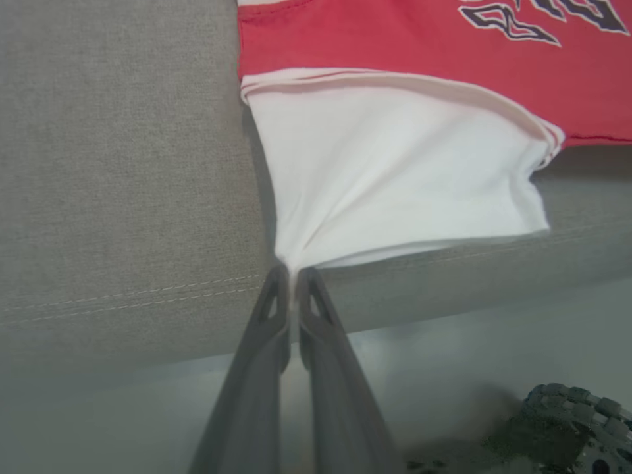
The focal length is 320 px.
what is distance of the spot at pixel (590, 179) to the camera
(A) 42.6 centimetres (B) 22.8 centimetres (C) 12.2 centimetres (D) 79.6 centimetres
B

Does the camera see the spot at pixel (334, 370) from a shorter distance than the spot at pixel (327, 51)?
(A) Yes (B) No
A

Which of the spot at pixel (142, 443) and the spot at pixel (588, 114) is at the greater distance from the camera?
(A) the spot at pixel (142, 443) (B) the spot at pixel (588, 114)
A

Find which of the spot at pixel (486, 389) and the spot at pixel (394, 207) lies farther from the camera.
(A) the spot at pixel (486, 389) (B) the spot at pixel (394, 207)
A

